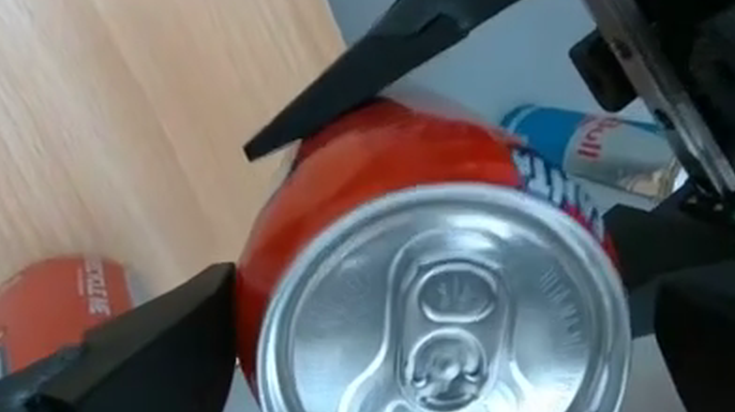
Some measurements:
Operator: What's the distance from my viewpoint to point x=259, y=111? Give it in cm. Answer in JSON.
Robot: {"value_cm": 26.6}
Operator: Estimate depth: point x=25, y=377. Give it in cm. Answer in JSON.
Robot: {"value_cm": 6.8}
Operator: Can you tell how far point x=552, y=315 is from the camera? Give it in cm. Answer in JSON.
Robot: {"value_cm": 8.8}
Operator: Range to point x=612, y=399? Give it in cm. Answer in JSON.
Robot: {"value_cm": 8.9}
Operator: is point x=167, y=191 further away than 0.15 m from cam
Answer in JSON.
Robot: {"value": true}
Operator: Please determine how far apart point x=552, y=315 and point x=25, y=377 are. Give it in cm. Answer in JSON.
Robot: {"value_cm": 6.8}
